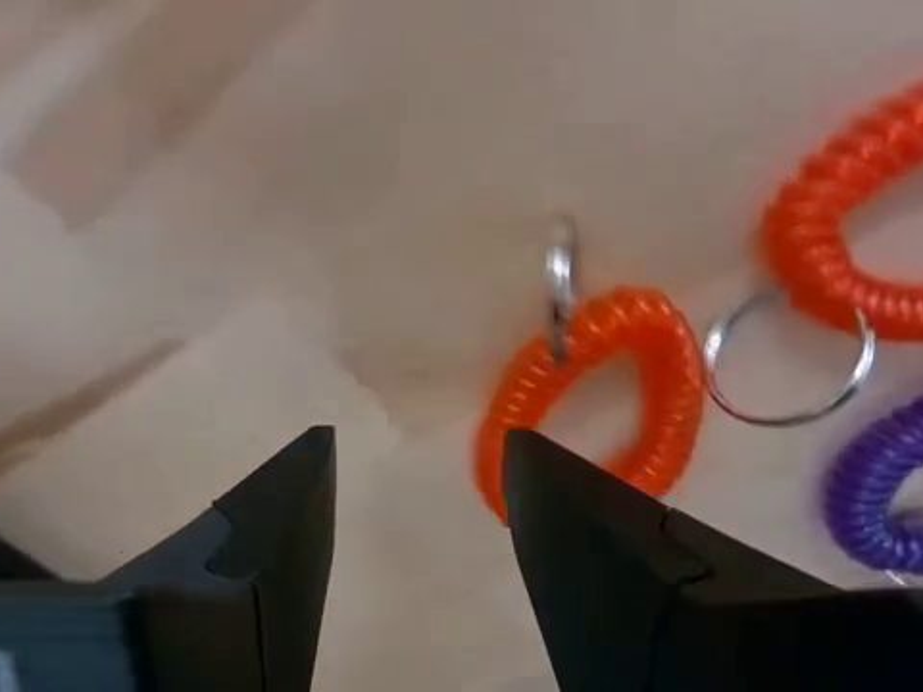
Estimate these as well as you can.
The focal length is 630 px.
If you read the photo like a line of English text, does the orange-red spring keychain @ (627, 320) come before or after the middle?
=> after
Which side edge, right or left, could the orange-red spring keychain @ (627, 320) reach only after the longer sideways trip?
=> left
